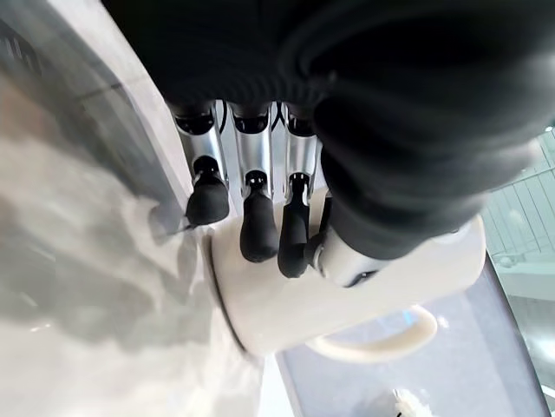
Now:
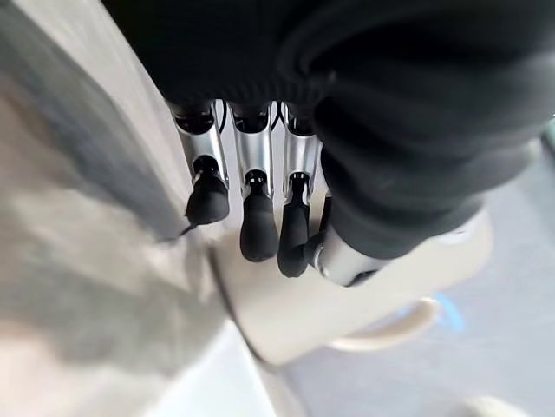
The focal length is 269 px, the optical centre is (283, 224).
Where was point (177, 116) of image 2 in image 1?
on the gripper
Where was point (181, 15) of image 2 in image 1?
on the gripper
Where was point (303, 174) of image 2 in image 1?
on the gripper
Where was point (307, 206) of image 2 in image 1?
on the gripper
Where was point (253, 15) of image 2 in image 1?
on the gripper
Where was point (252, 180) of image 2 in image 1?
on the gripper
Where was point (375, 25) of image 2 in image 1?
on the gripper
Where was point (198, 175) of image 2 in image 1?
on the gripper
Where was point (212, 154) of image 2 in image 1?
on the gripper
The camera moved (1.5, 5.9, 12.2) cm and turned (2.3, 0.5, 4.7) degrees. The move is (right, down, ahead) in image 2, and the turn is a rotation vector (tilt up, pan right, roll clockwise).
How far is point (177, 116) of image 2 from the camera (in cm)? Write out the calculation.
Same point in image 1: it moves with the camera, so can't triangulate
Depth ≈ 11.0 cm
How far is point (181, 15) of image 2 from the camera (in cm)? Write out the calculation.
Same point in image 1: it moves with the camera, so can't triangulate
Depth ≈ 4.7 cm
